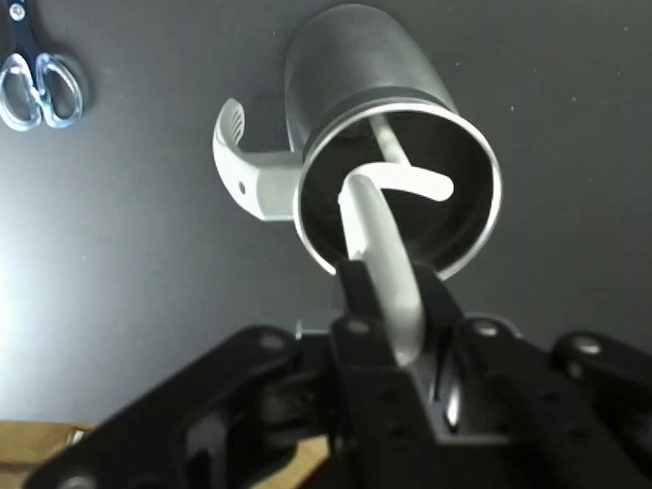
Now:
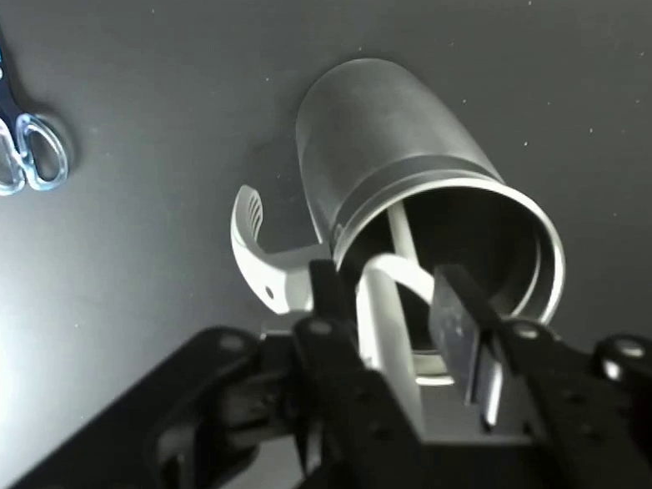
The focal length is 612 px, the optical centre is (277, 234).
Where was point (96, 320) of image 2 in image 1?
[101, 254]
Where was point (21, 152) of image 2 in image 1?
[39, 90]
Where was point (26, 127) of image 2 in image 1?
[45, 66]
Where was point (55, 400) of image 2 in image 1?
[60, 328]
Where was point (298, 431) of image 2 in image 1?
on the gripper
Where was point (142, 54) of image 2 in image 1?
[158, 2]
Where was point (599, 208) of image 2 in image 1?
[576, 174]
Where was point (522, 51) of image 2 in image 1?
[514, 20]
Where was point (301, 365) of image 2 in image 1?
on the gripper
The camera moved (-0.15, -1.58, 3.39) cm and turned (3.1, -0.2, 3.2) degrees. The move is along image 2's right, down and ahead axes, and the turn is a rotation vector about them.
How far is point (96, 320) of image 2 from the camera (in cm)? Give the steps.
Match in image 1: (101, 254)
Lens distortion: small
Without the rotation = (101, 254) rotated by (-3.1, 0.2, -3.2) degrees = (105, 297)
Shift in y = 297 − 320 = -23 px
Pixels from centre = 297 − 234 = 63 px
Depth = (focal length × move down − pixels from centre × move ahead) / shift = (612 × (-1.58) − 63 × 3.39) / (-23) = (-966.96 − 213.57) / (-23) = -1180.53 / (-23) = 51.3 cm
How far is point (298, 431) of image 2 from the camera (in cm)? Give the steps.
Match in image 1: it moves with the camera, so can't triangulate
Depth by eye ≈ 12.2 cm
